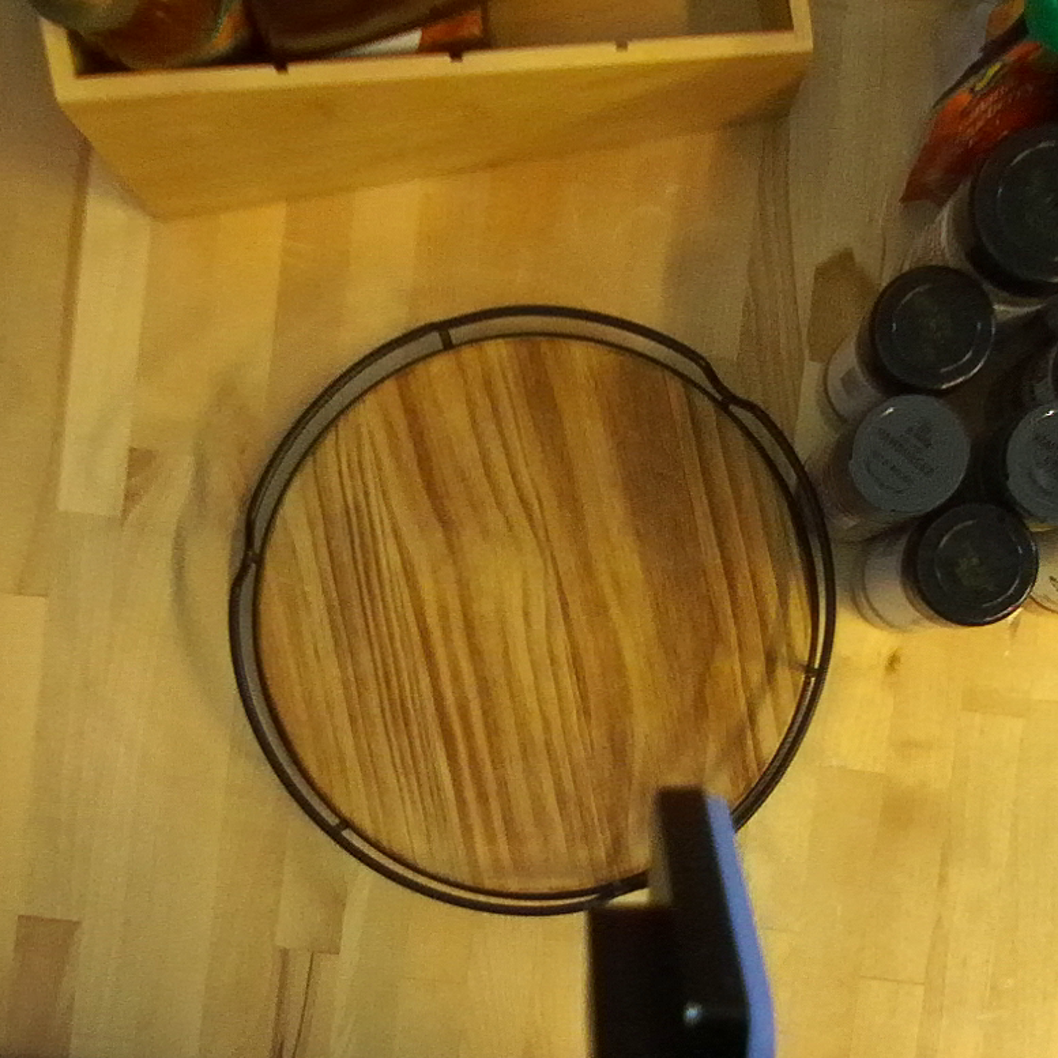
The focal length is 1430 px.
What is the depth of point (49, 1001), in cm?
62.3
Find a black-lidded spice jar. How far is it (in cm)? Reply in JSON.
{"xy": [952, 565], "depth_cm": 49.9}
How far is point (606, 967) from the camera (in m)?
0.128
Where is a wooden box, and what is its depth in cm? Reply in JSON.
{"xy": [625, 59], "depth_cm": 51.8}
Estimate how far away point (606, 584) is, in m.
0.585
